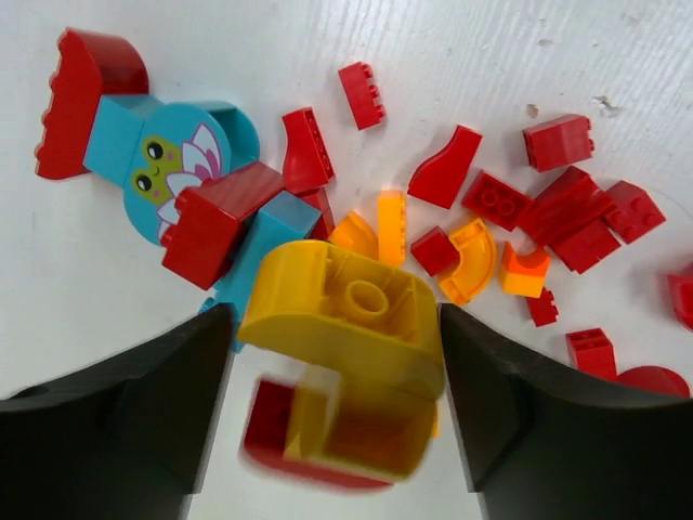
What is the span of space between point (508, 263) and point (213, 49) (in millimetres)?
156

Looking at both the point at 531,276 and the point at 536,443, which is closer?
the point at 536,443

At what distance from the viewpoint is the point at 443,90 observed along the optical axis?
0.17m

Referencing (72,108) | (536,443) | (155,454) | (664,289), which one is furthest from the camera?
(664,289)

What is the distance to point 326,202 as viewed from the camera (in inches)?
7.59

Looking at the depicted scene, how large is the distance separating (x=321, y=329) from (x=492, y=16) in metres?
0.14

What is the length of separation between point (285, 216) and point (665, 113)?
151 millimetres

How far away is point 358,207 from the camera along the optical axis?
195 mm

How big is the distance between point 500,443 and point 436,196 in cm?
10.8

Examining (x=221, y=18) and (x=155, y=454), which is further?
(x=221, y=18)

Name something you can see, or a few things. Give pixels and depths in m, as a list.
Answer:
- rounded yellow brick (347,314): 0.117 m
- loose legos (540,206): 0.174 m

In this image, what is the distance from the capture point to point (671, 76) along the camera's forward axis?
157 millimetres

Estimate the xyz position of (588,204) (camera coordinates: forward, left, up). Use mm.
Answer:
(167, -95, 25)

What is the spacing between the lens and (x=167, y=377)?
0.10m

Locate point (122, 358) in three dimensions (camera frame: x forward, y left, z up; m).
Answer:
(0.096, 0.052, -0.021)

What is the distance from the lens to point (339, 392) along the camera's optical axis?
119mm

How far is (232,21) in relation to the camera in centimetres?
17.4

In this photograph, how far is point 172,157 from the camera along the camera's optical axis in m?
0.17
